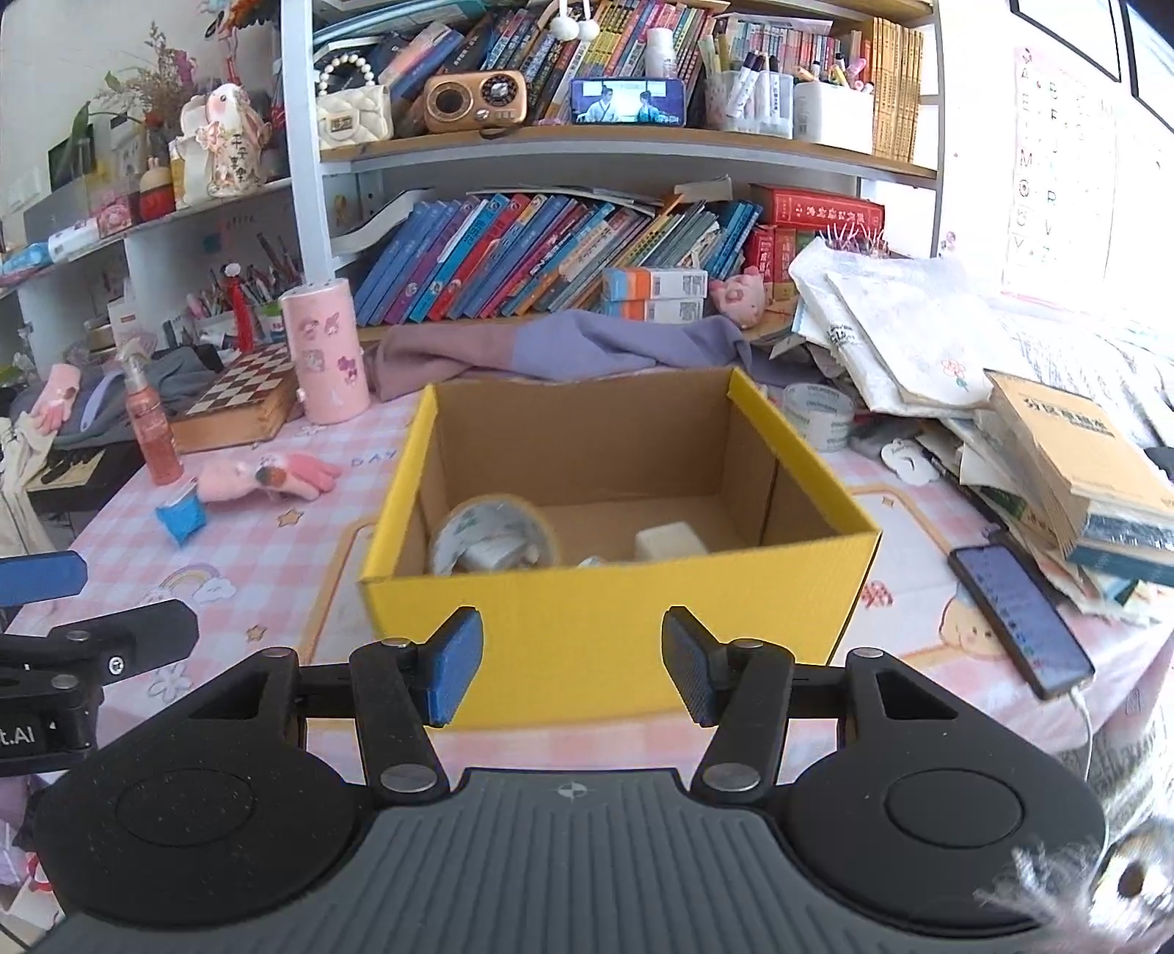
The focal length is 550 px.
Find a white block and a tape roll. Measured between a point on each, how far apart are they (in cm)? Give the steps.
White block: pixel (672, 544), depth ≈ 36.5 cm
Tape roll: pixel (492, 536), depth ≈ 36.7 cm
Gap across the image ≈ 12.1 cm
Depth gap = 36.7 − 36.5 = 0.2 cm
Straight-line distance = √(gap across the image² + depth gap²) = √(12.1² + 0.2²) = 12.1 cm
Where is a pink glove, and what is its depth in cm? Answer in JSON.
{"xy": [272, 474], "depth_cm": 44.2}
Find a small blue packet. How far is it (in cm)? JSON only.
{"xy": [180, 518], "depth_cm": 41.2}
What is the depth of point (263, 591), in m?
0.37
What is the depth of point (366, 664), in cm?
8.7
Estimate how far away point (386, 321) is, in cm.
80.0
